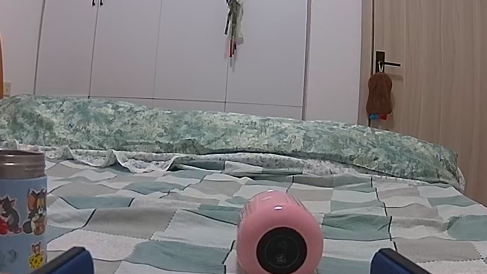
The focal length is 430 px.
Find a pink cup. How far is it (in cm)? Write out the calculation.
Pixel: (281, 239)
Endpoints: (236, 235), (323, 240)
Size in the image = √((323 - 236)² + (240 - 235)²) = 87 px
Real size ≈ 8.0 cm
Depth = focal length · real size / size in the image = 430 · 8.0 / 87 = 39.5 cm
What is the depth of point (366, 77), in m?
2.258
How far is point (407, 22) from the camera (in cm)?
220.1
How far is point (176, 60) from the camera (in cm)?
242.1
